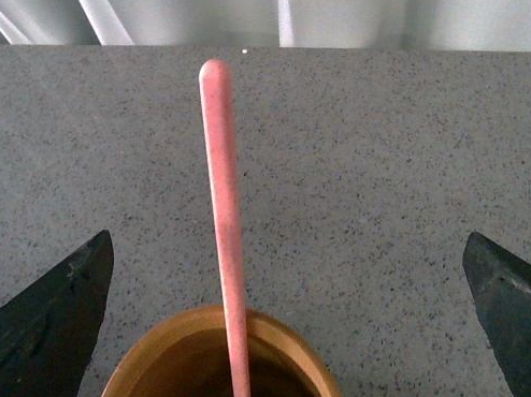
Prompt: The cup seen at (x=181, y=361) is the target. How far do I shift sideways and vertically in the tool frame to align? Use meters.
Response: 0.031 to the left, then 0.077 down

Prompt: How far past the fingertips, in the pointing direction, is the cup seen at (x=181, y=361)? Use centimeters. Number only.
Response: 2.0

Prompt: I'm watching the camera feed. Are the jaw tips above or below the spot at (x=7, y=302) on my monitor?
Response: above

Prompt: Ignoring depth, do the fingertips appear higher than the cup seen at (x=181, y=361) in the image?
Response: yes

